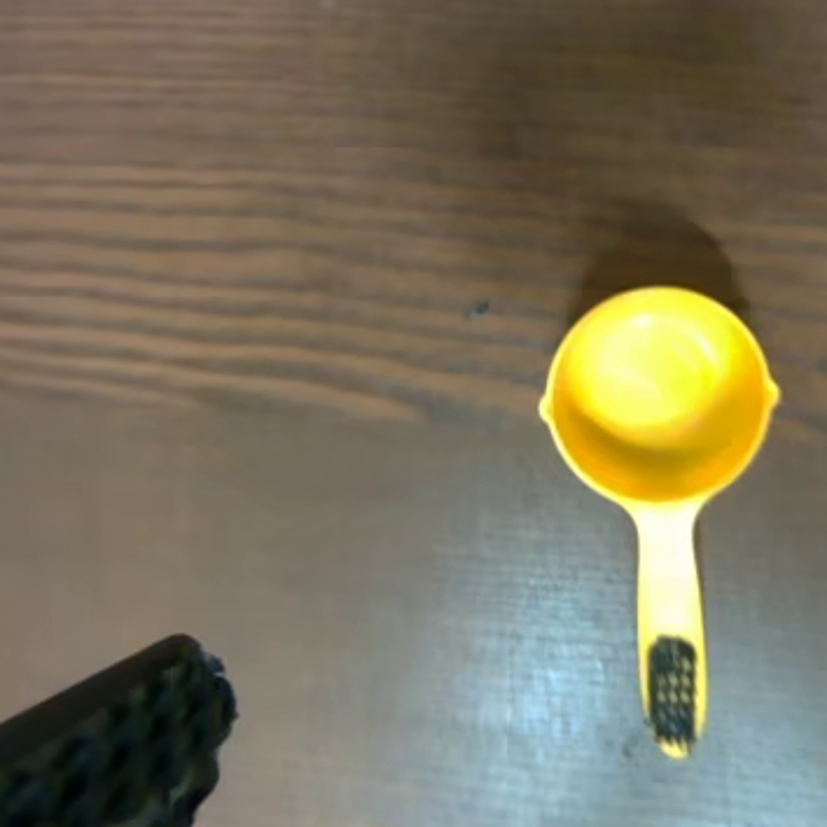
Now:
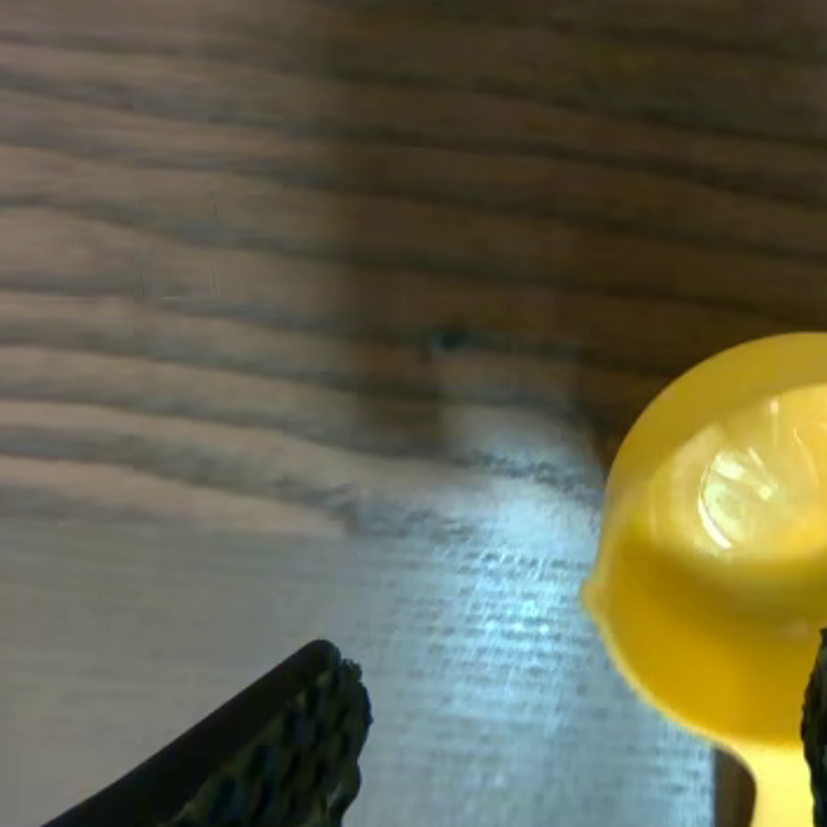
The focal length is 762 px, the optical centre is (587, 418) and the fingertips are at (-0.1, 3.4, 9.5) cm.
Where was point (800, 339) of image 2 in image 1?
[651, 291]
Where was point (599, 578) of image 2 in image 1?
[551, 402]
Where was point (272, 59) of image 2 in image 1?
[402, 176]
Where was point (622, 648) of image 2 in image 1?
[563, 442]
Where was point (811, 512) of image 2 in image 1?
[670, 399]
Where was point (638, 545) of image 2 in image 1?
[574, 409]
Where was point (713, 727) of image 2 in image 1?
[614, 492]
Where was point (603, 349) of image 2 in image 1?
[562, 312]
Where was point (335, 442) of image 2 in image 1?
[422, 366]
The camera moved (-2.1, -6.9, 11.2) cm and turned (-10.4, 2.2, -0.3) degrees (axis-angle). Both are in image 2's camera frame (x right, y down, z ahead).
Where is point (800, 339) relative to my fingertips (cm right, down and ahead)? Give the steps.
In image 1: (651, 291)
Lens distortion: small
With the camera's turn undone = (651, 291) rotated by (10.4, -2.2, 0.3) degrees = (625, 144)
Shift in y = 144 − 339 = -195 px
Pixels from centre = 144 − 418 = -274 px
Depth = (focal length × move down − pixels from centre × move ahead) / shift = (762 × (-6.9) − (-274) × 11.2) / (-195) = (-5257.8 − (-3068.8)) / (-195) = -2189 / (-195) = 11.2 cm
Right of the camera = (x − centre x) × depth / focal length = (800 − 587) × 11.2 / 762 = 3.1 cm
Down from the camera = (y − centre y) × depth / focal length = (339 − 418) × 11.2 / 762 = -1.2 cm
From the fingertips = (right, down, depth) − fingertips = (3.1, -1.2, 11.2) − (-0.1, 3.4, 9.5) = (3.2, -4.6, 1.7) cm
Between the fingers? no
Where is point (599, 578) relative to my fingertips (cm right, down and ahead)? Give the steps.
In image 1: (551, 402)
Lens distortion: small
With the camera's turn undone = (551, 402) rotated by (10.4, -2.2, 0.3) degrees = (521, 261)
Shift in y = 261 − 578 = -317 px
Pixels from centre = 261 − 418 = -157 px
Depth = (focal length × move down − pixels from centre × move ahead) / shift = (762 × (-6.9) − (-157) × 11.2) / (-317) = (-5257.8 − (-1758.4)) / (-317) = -3499.4 / (-317) = 11.0 cm
Right of the camera = (x − centre x) × depth / focal length = (599 − 587) × 11.0 / 762 = 0.2 cm
Down from the camera = (y − centre y) × depth / focal length = (578 − 418) × 11.0 / 762 = 2.3 cm
From the fingertips = (right, down, depth) − fingertips = (0.2, 2.3, 11.0) − (-0.1, 3.4, 9.5) = (0.3, -1.1, 1.5) cm
Between the fingers? no
